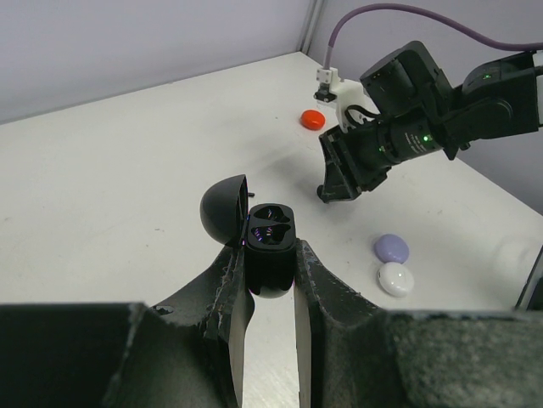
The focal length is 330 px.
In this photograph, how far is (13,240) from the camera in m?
0.383

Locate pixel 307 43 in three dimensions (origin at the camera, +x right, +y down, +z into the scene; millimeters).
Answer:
(97, -444, 900)

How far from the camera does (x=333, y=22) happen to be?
0.834 metres

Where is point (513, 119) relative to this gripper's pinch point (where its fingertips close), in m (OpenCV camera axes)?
(0.228, -0.101, 0.160)

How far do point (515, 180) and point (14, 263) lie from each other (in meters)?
0.878

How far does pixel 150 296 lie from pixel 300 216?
0.241m

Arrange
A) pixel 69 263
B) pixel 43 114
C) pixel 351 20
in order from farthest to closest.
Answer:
pixel 351 20, pixel 43 114, pixel 69 263

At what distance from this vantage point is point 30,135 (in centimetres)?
48.8

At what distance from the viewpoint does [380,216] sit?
54.9cm

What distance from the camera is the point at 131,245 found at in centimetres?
41.4

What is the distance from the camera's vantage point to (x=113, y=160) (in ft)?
1.626

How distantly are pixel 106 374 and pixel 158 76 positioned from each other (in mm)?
710

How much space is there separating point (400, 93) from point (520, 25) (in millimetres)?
447

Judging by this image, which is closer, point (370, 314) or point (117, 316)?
point (117, 316)

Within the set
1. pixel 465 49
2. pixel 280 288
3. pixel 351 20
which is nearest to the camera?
pixel 280 288

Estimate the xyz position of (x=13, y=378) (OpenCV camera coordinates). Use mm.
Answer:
(-23, 15, 30)

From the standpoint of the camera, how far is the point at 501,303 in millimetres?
491

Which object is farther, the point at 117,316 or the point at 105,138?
the point at 105,138

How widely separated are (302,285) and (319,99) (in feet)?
1.253

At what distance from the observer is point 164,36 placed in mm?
606

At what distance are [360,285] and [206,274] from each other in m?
0.389

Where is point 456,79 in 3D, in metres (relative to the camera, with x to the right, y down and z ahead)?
(0.390, -0.269, 0.694)

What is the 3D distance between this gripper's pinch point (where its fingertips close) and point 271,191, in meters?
0.382

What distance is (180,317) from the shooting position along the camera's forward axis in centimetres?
6.8

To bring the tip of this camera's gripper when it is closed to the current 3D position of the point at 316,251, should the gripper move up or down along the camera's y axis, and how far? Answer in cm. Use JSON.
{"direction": "down", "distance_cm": 4.4}

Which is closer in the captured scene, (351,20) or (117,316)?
(117,316)

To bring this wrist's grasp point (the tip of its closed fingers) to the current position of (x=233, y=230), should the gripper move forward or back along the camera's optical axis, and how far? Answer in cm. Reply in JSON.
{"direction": "back", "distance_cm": 2.5}
